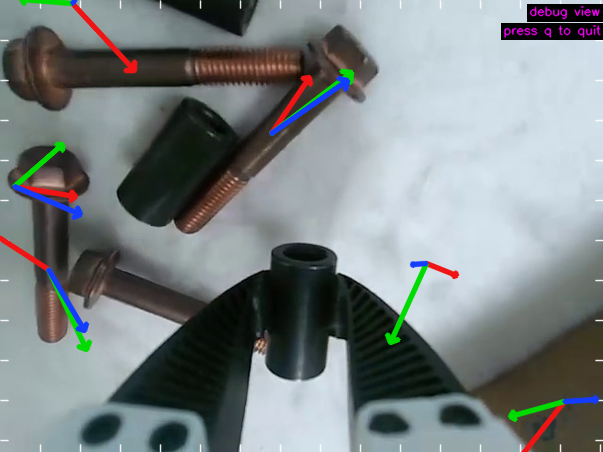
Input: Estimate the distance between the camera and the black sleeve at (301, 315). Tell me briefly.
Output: Around 11.9 centimetres.
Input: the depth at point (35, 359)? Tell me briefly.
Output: About 16.9 centimetres from the camera.
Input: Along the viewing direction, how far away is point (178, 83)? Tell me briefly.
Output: Maybe 11.7 centimetres.
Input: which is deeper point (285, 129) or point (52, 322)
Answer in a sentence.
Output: It's point (52, 322).
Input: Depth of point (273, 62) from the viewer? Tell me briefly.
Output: About 11.4 centimetres.
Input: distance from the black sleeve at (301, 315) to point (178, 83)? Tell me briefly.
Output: Straight line: 7.3 centimetres.
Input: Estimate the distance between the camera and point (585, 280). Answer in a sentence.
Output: The camera is 14.6 centimetres from point (585, 280).
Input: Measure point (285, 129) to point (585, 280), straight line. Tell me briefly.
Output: About 11.5 centimetres apart.
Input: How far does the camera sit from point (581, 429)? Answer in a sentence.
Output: That's 12.7 centimetres.
